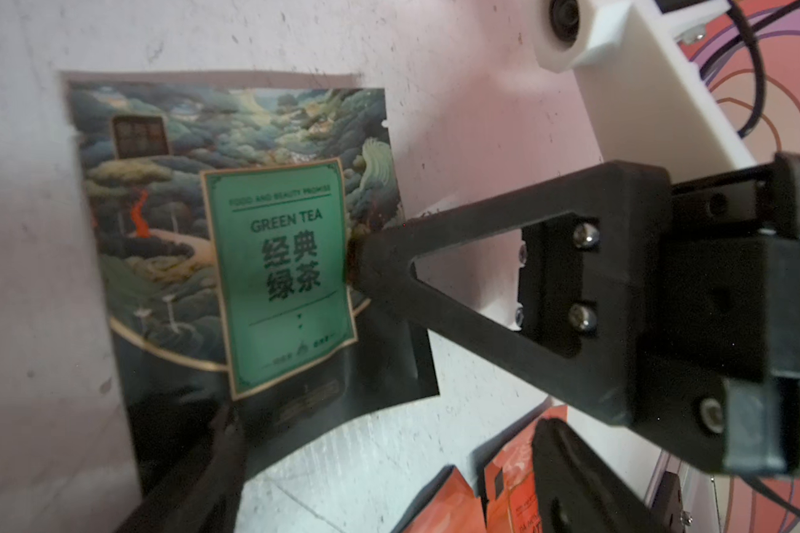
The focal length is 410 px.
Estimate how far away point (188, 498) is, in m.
0.072
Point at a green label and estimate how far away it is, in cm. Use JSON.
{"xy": [277, 210], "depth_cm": 10.4}
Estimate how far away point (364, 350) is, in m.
0.122
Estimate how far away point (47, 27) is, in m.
0.077
